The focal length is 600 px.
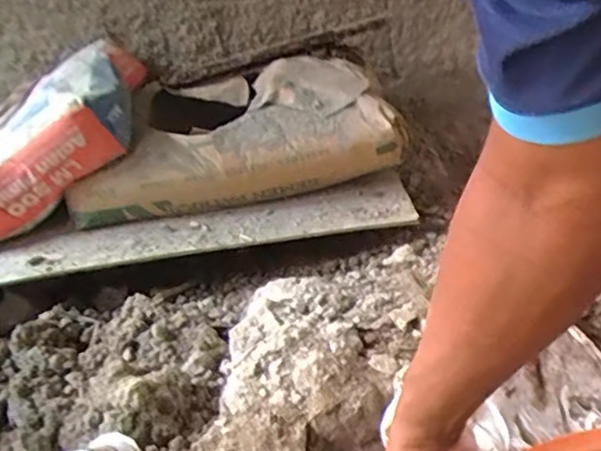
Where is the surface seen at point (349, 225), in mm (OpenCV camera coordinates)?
(74, -1, 924)

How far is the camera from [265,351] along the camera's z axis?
2.245 ft

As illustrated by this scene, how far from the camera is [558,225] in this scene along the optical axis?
0.319 meters

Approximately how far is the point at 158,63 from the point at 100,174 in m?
0.369

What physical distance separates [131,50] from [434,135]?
639 mm

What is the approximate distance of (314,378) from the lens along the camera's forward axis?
635 millimetres

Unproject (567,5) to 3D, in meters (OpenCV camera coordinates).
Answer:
(0.100, -0.083, 0.227)

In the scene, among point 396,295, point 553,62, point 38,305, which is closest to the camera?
point 553,62

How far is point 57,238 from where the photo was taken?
941 mm

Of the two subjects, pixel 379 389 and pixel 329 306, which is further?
pixel 329 306

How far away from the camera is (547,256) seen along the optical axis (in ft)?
1.085

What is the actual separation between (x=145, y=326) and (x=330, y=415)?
1.024 feet

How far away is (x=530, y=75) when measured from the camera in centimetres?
25.0

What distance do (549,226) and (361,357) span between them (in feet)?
1.250

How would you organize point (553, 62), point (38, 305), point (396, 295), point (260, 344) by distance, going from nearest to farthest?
point (553, 62), point (260, 344), point (396, 295), point (38, 305)

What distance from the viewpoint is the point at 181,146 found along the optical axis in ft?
3.120

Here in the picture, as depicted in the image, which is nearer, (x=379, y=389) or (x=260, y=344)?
(x=379, y=389)

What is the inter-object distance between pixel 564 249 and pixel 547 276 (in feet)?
0.069

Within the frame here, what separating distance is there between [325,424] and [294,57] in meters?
0.700

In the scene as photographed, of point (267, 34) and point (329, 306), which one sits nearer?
point (329, 306)

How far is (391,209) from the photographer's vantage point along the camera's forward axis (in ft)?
3.086

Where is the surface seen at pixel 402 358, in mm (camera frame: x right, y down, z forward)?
(111, 144, 654)

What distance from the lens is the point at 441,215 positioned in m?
0.991
